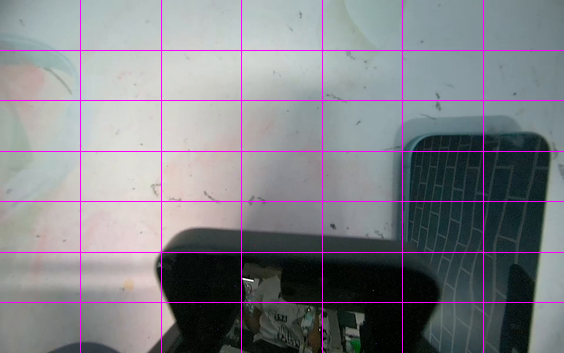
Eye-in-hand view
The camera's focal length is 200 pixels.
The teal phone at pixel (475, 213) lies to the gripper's right.
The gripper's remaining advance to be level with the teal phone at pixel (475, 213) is 0.9 inches.
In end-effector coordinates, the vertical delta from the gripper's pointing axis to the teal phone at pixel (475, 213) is 1.1 inches up.
